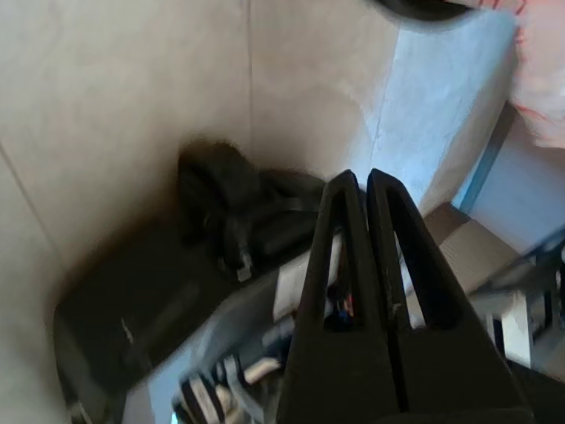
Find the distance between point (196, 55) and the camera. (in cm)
approximately 57.9 cm
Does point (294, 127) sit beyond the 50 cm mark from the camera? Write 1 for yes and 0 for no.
1
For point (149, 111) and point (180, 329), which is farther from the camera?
point (149, 111)
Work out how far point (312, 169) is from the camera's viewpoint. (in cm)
approximately 88.5 cm
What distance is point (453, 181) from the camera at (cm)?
approximately 141.6 cm
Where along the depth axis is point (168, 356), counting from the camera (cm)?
approximately 49.3 cm
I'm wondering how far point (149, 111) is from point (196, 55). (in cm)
approximately 8.8 cm
